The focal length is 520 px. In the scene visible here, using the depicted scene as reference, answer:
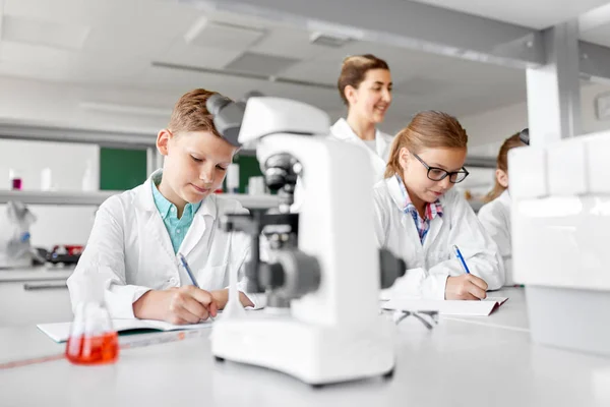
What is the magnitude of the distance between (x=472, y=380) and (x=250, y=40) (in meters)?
3.97

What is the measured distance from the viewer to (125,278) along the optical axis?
1.35m

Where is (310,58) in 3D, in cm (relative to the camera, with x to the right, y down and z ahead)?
(5, -133, 477)

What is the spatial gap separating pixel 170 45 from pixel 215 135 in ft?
11.3

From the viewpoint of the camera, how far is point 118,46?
4.39 m

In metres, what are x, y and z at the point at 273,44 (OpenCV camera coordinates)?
(-0.26, -1.34, 4.37)

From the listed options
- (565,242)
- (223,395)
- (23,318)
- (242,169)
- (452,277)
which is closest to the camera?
(223,395)

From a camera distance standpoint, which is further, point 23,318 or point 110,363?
point 23,318

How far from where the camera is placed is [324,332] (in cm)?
51

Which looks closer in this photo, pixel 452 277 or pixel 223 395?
pixel 223 395

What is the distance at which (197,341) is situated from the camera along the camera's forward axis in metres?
0.76

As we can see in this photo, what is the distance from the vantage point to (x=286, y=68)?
5.03 metres

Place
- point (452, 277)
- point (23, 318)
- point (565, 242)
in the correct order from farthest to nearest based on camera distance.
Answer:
point (23, 318), point (452, 277), point (565, 242)

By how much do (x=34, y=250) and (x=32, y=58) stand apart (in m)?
2.68

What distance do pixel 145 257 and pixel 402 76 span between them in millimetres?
4406

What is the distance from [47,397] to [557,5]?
0.82 meters

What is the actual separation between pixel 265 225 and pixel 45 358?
353mm

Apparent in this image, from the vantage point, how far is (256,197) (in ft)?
9.09

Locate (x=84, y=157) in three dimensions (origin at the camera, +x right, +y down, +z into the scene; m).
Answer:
(-2.33, -0.49, 5.50)

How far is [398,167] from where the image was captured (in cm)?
181

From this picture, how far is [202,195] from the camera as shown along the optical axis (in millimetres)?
1384

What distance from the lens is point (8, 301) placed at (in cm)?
208

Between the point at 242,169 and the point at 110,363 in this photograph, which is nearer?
the point at 110,363
